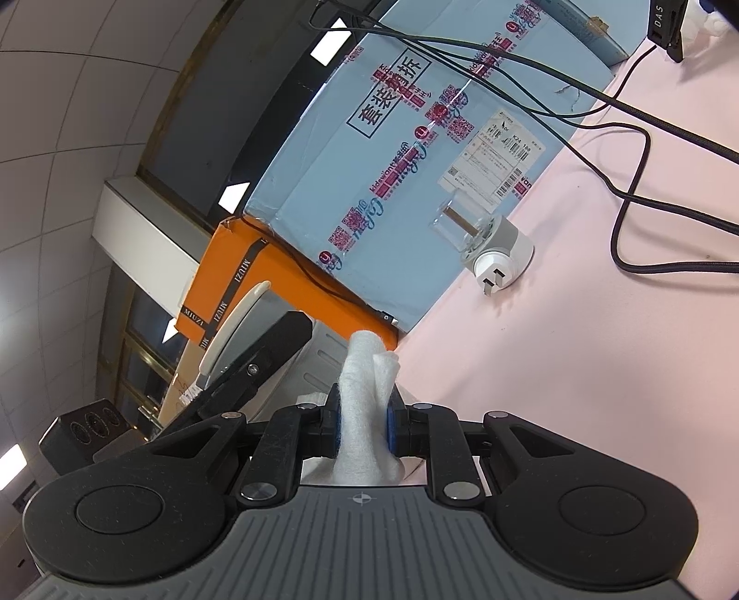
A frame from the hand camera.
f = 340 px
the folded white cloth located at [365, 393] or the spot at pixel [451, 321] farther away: the spot at pixel [451, 321]
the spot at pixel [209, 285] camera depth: 47.8 cm
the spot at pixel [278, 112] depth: 332.5 cm
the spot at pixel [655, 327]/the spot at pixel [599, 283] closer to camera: the spot at pixel [655, 327]
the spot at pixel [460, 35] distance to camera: 32.2 cm
